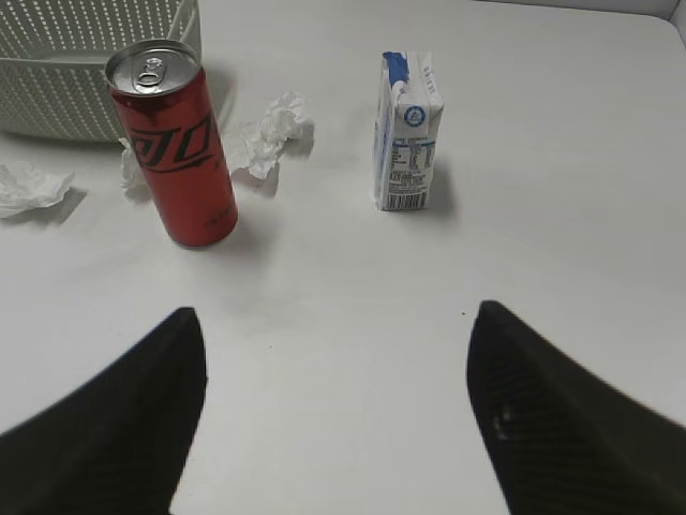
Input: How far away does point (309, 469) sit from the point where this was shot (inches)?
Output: I'd estimate 11.8 in.
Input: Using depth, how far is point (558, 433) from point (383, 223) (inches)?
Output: About 13.3 in, straight-line.
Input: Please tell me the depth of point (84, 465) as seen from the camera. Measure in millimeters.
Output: Looks like 67 mm.
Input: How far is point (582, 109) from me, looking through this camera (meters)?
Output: Roughly 0.503 m from the viewpoint.
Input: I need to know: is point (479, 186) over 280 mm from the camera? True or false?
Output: true
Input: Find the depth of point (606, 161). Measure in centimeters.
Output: It's 46.0 cm away.
